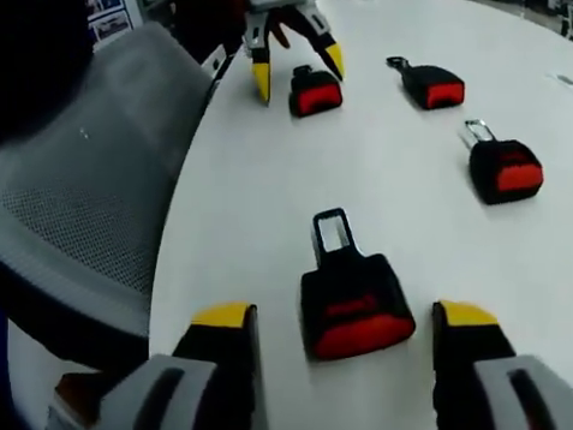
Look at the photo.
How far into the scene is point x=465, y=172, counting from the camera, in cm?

Approximately 15.4 cm.

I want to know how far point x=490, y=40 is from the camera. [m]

Approximately 0.306 m.

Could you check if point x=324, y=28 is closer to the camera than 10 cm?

No.

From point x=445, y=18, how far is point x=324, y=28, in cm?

Estimated: 53.3 cm.

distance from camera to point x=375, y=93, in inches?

It's 9.8 in away.

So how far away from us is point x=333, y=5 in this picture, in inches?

That's 32.6 in.

